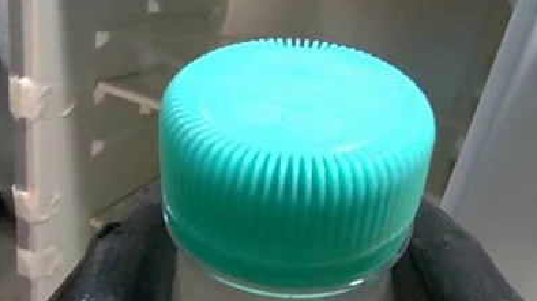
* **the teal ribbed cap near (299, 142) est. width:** 3.2 cm
